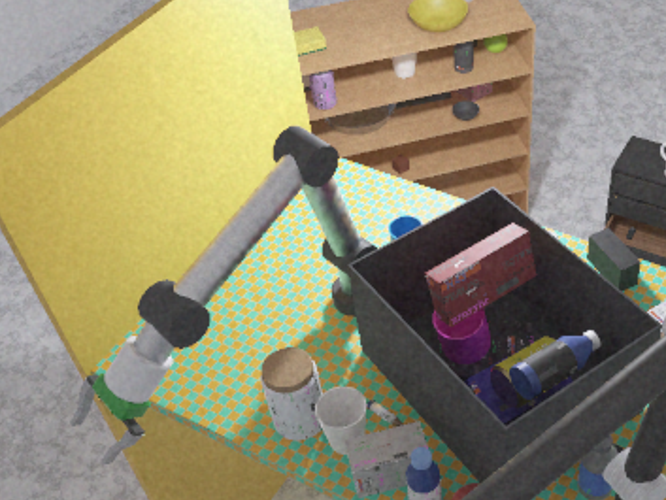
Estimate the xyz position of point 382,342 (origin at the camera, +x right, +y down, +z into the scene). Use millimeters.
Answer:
(81, 153, 1510)

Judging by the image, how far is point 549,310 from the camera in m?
1.58

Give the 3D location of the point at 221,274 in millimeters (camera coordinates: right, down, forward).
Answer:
(-159, 36, 1346)

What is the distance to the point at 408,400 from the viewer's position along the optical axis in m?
1.53

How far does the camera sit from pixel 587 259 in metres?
1.72

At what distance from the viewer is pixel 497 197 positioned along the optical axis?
5.135 feet

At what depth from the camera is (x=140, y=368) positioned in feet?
4.37

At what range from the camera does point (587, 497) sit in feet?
4.47

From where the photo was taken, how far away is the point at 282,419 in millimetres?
1474

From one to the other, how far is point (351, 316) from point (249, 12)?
59.0 cm

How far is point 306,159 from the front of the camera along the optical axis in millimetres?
1386
